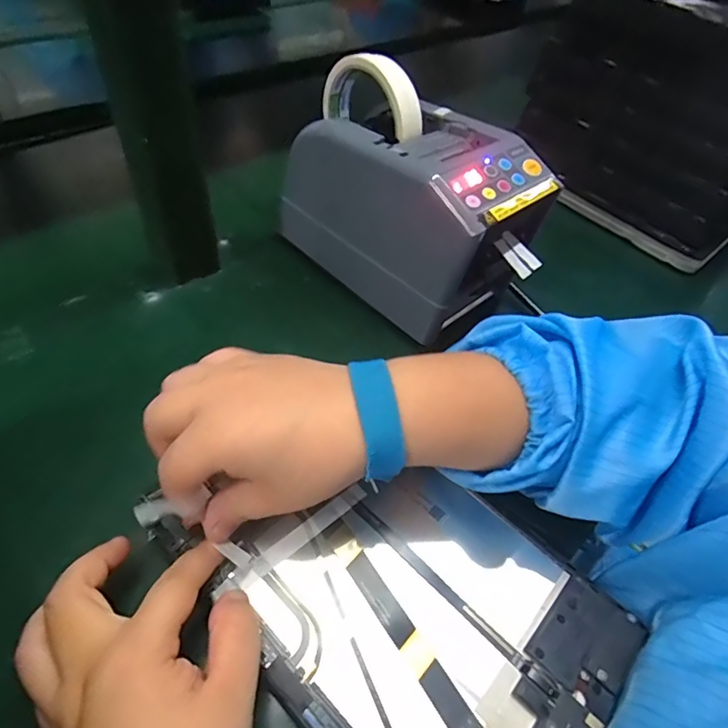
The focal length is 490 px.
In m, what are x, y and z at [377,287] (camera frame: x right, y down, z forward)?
(0.011, -0.062, 0.391)

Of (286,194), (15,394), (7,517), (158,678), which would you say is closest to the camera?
(158,678)

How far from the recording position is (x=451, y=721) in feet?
0.715

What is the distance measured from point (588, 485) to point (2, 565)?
0.328 metres

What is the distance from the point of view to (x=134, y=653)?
0.188 metres

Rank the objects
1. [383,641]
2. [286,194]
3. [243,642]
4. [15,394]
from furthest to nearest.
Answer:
1. [286,194]
2. [15,394]
3. [383,641]
4. [243,642]

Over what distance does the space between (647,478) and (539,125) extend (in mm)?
457

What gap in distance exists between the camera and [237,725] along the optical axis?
0.188m

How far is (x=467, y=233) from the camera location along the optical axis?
30.6 centimetres

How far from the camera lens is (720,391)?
0.228m

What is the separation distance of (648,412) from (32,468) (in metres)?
0.372

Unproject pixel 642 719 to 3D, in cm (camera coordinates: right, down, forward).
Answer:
(10.8, 13.8, 18.9)

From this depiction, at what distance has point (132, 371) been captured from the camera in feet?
1.219

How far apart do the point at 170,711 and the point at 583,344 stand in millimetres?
238

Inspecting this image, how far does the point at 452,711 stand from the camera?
221mm

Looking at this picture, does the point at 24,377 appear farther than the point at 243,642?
Yes

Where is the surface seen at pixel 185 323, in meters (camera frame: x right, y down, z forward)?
(-0.142, -0.032, 0.388)

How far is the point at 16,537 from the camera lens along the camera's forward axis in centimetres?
29.5

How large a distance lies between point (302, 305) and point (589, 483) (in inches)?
10.03

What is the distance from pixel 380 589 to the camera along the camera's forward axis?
250 mm

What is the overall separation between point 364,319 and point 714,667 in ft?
0.963

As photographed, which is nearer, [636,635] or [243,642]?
[243,642]

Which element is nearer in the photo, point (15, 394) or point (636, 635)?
point (636, 635)
